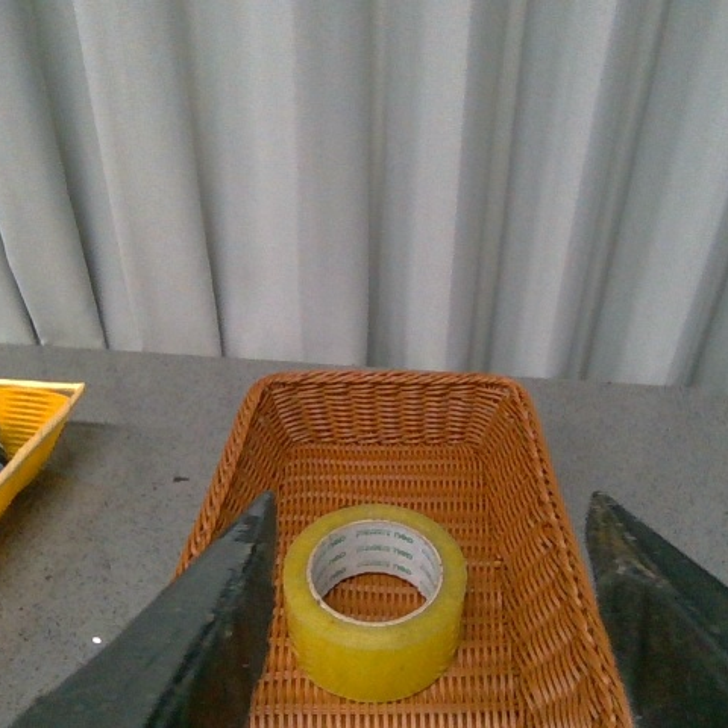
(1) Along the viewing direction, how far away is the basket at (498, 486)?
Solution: I'd say 19.3 inches.
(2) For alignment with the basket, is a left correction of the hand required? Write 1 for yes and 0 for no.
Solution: 0
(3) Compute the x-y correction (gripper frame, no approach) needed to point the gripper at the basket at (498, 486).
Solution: It's 3.7 inches to the right and 10.1 inches down.
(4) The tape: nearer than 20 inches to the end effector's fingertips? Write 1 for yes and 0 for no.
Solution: 1
